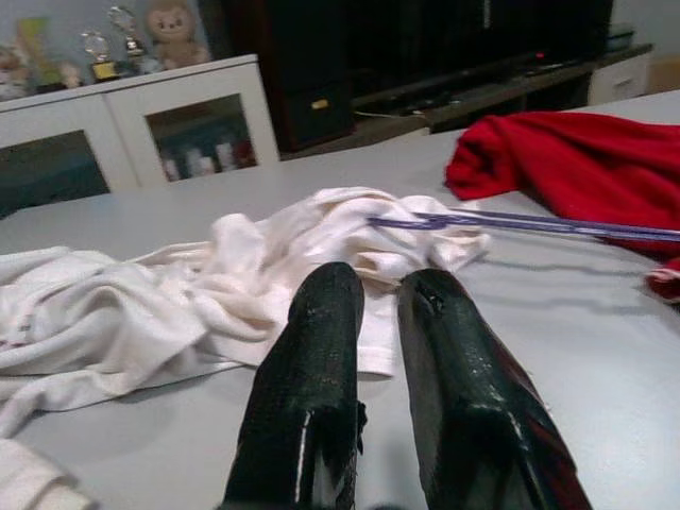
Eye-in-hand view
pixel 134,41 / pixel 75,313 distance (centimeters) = 131
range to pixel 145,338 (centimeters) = 24
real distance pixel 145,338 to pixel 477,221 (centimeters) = 24
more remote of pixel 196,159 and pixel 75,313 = pixel 196,159
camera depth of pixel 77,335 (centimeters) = 26
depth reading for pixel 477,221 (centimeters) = 32
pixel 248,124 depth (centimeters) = 120
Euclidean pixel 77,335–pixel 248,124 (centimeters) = 103
